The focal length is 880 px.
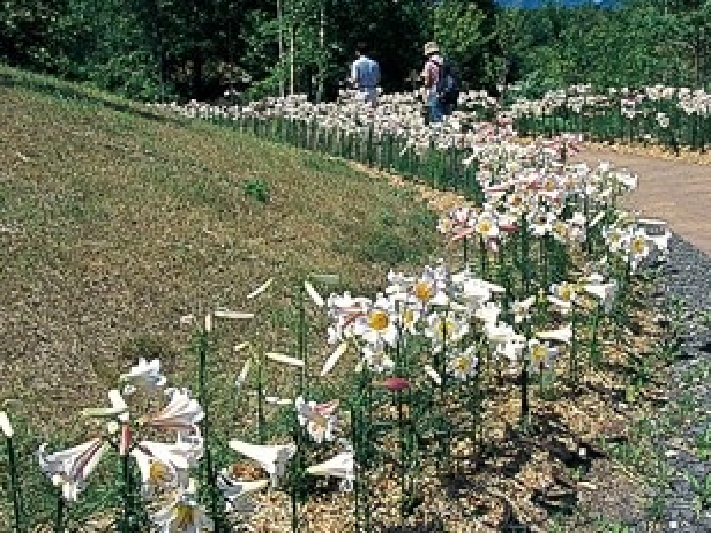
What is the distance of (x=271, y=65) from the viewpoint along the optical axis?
3009cm

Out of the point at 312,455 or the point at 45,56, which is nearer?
the point at 312,455

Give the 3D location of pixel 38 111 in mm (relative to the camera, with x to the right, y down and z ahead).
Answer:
(-2936, -1449, 8519)

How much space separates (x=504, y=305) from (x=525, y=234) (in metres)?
0.46

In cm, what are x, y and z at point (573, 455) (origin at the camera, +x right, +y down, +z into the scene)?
(83, 72, 330)

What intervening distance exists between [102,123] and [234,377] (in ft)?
16.5

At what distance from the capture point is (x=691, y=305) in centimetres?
490

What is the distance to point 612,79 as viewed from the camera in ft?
71.9

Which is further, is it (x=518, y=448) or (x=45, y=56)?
(x=45, y=56)

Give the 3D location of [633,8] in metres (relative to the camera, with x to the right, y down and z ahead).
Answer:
(7.48, -6.96, 22.83)

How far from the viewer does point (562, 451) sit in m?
3.32

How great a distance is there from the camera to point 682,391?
3834 mm

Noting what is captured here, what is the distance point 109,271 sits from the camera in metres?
5.51

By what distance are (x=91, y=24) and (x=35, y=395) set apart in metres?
27.6

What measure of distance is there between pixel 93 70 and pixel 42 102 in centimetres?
2158

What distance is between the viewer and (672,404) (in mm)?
3699

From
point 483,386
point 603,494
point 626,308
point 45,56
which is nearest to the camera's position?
point 603,494

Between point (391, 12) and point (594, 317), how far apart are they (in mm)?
26512

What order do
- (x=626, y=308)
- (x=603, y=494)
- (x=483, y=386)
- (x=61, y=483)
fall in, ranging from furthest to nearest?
1. (x=626, y=308)
2. (x=483, y=386)
3. (x=603, y=494)
4. (x=61, y=483)

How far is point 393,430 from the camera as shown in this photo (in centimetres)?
332

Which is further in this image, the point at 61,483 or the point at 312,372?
the point at 312,372

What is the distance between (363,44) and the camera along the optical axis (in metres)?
28.4

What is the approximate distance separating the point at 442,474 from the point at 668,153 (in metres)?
9.97
